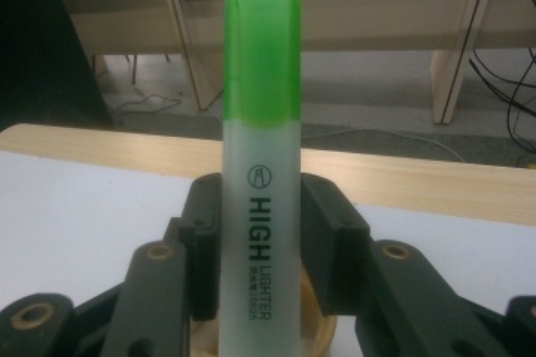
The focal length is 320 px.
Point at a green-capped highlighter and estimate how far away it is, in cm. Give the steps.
Position in the image: (259, 304)
Endpoints: (224, 177), (299, 179)
Size in pixels = √((299 - 224)² + (179 - 177)²) = 75 px
Actual size ≈ 2.0 cm
Depth = focal length · actual size / size in pixels = 320 · 2.0 / 75 = 8.5 cm
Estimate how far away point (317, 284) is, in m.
0.077
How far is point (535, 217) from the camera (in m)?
0.271
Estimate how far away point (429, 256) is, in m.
0.238
